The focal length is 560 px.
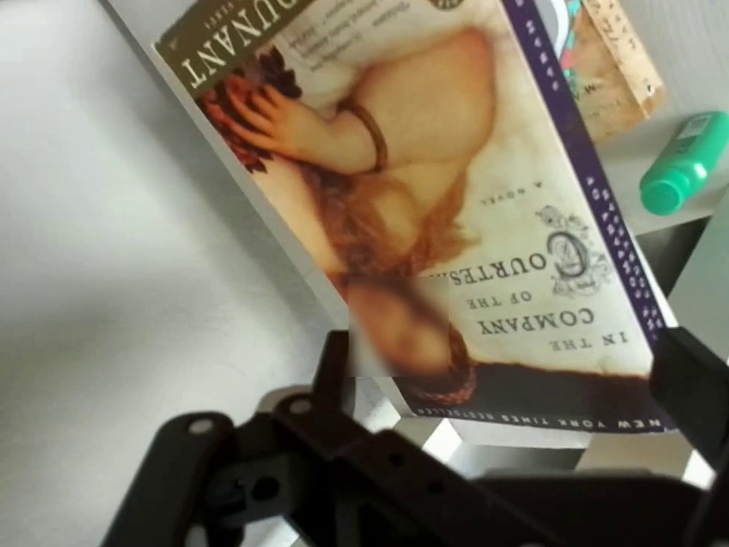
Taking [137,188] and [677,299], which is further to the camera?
[137,188]

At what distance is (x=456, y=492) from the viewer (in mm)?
82

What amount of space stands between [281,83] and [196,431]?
0.432ft

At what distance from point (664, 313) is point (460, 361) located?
7.9cm

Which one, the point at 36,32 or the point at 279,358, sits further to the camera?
the point at 279,358

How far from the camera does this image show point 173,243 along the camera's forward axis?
1.033ft

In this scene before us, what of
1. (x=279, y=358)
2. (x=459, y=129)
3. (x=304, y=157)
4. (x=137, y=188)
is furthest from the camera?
(x=279, y=358)

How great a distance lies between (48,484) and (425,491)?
252 millimetres

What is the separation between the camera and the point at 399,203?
0.645 ft

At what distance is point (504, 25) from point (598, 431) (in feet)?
0.485

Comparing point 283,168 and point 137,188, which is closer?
point 283,168

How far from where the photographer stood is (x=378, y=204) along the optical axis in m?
0.203

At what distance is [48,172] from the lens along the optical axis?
0.285 m

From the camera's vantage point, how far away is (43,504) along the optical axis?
0.268m

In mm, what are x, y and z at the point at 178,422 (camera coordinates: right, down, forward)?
(-35, 29, 109)

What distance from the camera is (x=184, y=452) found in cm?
10.1

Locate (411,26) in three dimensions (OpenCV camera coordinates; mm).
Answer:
(13, -70, 158)

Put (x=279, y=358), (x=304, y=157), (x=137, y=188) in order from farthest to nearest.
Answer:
(x=279, y=358), (x=137, y=188), (x=304, y=157)

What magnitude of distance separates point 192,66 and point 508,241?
134 millimetres

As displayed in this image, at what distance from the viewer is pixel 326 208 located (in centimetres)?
21.9

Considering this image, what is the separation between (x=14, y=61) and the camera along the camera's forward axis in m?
0.282

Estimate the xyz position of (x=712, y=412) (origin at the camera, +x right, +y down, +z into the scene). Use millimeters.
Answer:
(81, 33, 125)

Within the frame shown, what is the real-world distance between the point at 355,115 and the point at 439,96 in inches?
1.30
